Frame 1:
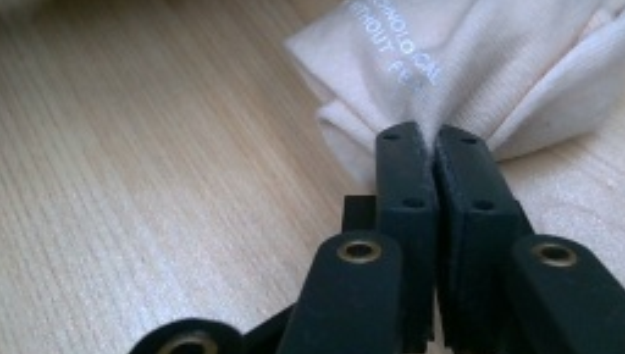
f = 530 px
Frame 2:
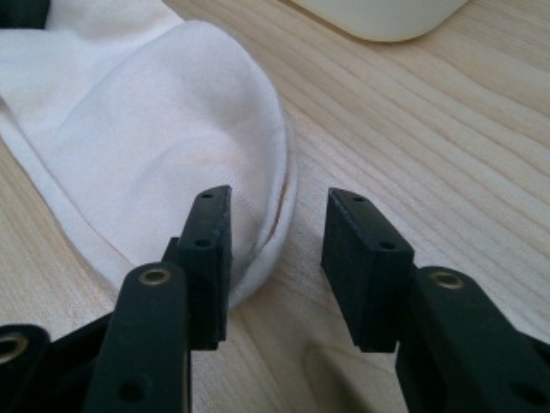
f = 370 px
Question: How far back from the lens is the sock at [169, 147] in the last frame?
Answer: ~115 mm.

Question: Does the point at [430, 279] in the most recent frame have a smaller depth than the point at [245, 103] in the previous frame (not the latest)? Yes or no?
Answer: Yes.

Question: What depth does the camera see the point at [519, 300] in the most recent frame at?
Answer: ~103 mm.

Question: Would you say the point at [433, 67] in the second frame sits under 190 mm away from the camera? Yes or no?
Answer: Yes.

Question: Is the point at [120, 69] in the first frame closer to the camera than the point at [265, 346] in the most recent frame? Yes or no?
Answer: No.

